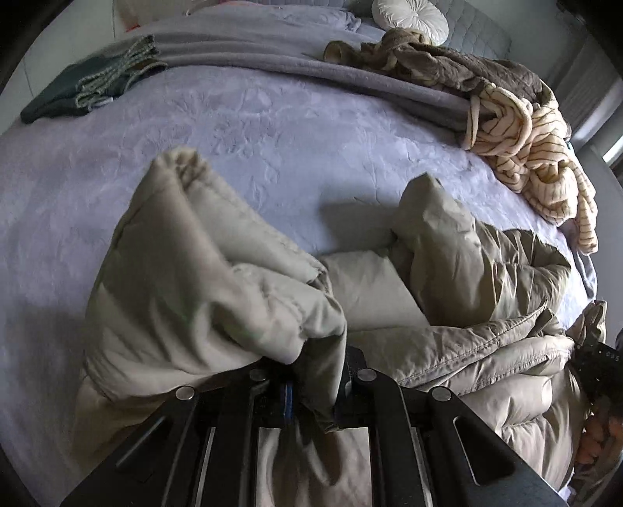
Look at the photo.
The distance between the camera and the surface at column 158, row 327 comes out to 6.9 centimeters.
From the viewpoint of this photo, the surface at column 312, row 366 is 8.4 centimeters away.
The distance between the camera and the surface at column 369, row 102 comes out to 31.5 centimeters.
